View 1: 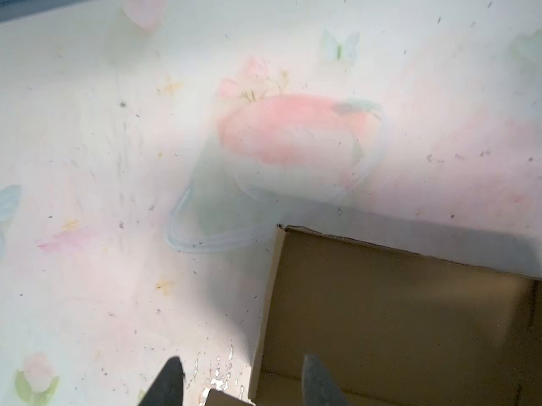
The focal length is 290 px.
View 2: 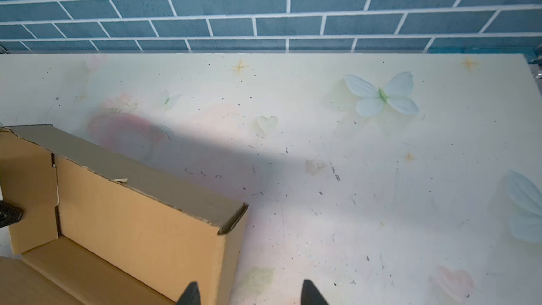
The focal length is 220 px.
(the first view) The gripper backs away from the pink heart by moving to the right.
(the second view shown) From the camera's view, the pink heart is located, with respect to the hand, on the right.
